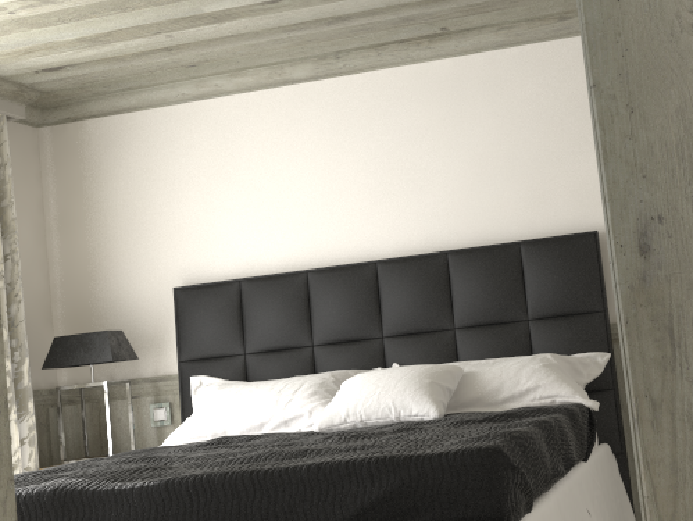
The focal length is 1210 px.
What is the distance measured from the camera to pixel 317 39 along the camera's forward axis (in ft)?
20.9

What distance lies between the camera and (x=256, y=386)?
631 cm

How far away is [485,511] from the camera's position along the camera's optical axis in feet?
11.6

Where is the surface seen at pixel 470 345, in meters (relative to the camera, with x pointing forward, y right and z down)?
(6.37, 0.65, 0.44)

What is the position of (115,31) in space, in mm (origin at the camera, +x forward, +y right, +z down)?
(5915, -1102, -1105)

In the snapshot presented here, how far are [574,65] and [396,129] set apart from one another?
1.04 meters

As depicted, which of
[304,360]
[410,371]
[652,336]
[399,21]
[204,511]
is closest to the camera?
[652,336]

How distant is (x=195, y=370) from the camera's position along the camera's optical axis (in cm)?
684

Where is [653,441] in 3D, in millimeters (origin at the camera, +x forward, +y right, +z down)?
(1474, 377, 222)

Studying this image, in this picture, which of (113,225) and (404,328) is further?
(113,225)

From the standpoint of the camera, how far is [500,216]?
6.50 m

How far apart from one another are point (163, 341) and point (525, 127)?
2.40m

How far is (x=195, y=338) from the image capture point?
6858mm

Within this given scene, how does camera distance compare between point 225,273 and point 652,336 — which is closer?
point 652,336

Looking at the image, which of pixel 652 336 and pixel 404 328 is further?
pixel 404 328

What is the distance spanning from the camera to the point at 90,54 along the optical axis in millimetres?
6286

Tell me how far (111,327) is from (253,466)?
348 cm

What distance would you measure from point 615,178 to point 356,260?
206 inches

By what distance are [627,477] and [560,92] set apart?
6.72ft

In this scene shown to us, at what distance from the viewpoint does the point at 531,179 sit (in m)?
6.46

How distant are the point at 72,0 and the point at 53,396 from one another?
2.66 meters

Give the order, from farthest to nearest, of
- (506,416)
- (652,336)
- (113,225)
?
1. (113,225)
2. (506,416)
3. (652,336)

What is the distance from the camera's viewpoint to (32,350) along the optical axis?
23.2ft
